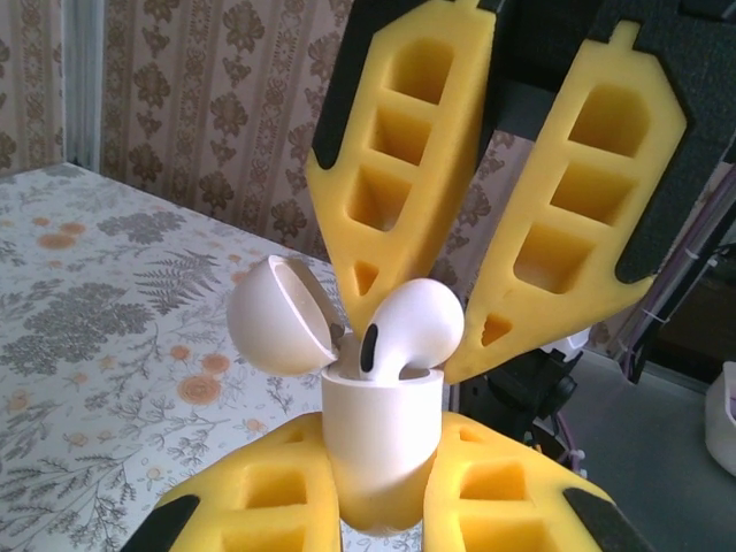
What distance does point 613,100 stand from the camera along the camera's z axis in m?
0.070

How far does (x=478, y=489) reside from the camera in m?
0.071

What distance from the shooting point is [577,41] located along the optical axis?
0.094 meters

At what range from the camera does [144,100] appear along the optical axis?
0.760 metres

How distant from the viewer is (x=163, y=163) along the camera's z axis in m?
0.803

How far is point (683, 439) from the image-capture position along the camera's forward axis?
0.632m

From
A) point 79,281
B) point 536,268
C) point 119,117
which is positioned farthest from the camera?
point 119,117

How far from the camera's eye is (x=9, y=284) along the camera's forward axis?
477 mm

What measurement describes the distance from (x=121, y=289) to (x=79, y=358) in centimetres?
12.2

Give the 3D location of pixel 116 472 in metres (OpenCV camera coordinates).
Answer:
(-0.198, 0.151, 0.343)

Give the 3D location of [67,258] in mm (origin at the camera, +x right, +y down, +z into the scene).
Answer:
(-373, -23, 543)

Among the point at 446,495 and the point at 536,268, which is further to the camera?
the point at 536,268

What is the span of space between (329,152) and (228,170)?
2.479 ft

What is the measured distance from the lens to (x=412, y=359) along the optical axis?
7.6 centimetres

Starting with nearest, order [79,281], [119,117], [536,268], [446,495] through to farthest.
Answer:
[446,495] → [536,268] → [79,281] → [119,117]

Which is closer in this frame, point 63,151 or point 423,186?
point 423,186

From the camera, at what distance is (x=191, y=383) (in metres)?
0.441

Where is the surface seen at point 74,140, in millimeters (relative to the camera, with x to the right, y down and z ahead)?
(-527, -240, 784)

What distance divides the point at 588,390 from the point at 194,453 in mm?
553

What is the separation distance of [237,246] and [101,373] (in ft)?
1.034

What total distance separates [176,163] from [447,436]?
32.99 inches

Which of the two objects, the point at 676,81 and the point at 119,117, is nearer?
the point at 676,81

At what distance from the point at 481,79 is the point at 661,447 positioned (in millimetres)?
692
